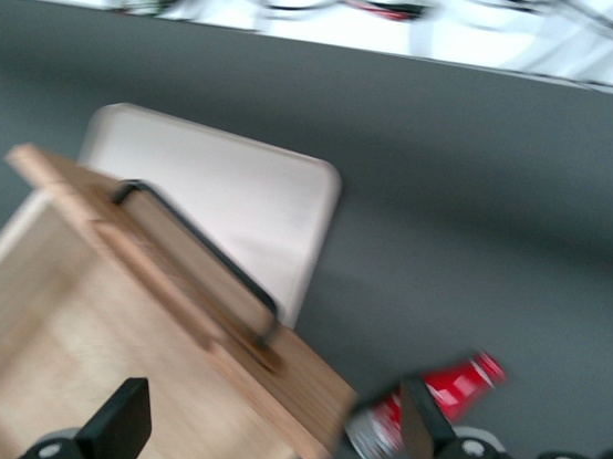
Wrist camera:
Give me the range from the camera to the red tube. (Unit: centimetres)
Maybe 48.0 cm.
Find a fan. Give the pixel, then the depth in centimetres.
I don't see the fan anywhere in the frame.
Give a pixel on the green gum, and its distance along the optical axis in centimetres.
I don't see any green gum in this image.
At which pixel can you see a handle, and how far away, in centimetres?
x=214, y=248, 32.3 cm
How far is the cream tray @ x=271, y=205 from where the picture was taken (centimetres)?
About 57.6 cm.
